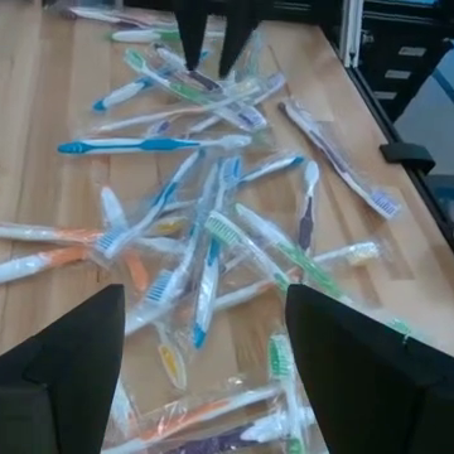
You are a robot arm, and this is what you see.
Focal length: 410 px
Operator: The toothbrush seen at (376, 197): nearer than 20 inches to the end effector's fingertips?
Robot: Yes
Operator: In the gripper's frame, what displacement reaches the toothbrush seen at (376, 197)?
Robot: Right 7.4 inches, then down 2.0 inches, then forward 11.6 inches
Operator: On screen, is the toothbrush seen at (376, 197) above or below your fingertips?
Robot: Above
